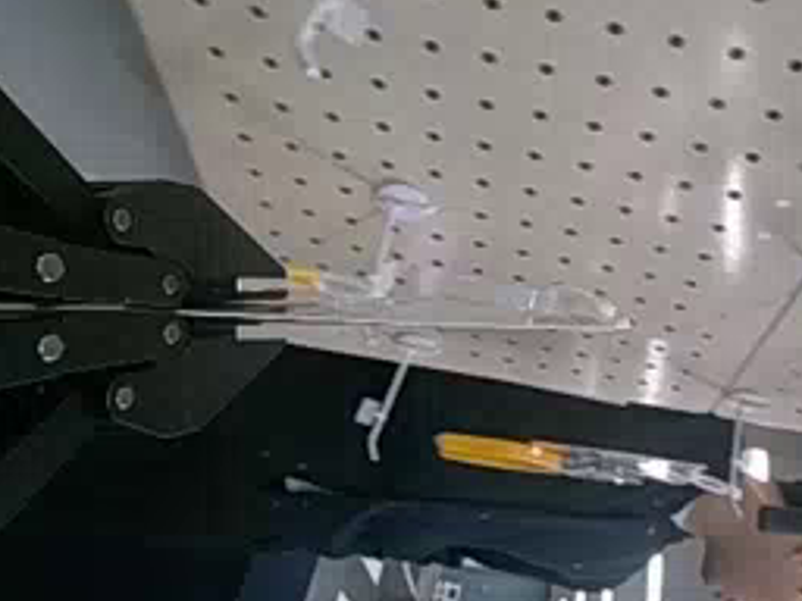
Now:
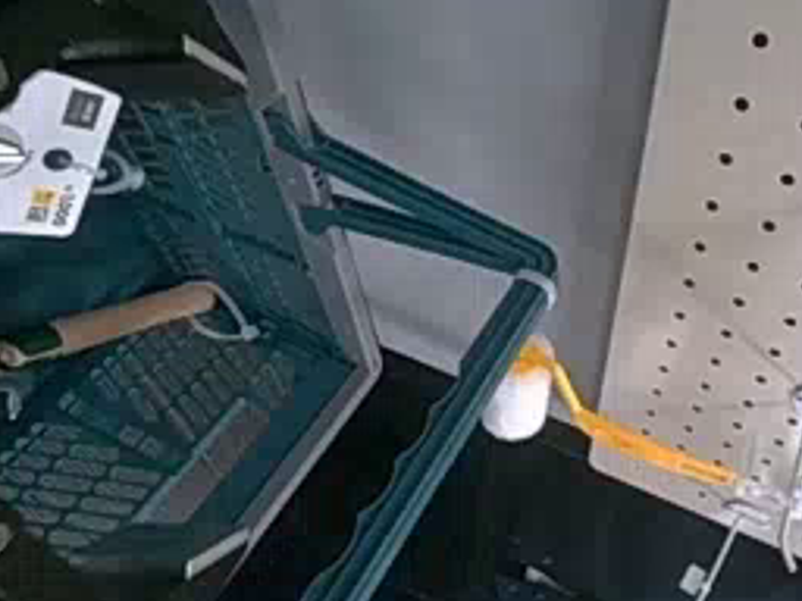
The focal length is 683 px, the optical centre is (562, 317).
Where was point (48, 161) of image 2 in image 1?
out of view
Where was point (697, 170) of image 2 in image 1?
out of view
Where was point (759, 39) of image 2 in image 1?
out of view
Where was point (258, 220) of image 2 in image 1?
out of view
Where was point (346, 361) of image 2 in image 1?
out of view
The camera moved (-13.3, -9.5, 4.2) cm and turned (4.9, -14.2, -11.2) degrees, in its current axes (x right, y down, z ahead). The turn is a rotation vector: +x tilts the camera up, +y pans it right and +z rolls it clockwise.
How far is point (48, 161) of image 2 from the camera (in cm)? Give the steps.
Same point in image 1: out of view, so can't triangulate
Depth ≈ 27.9 cm
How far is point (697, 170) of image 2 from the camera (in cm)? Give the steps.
Same point in image 1: out of view, so can't triangulate
Depth ≈ 32.2 cm
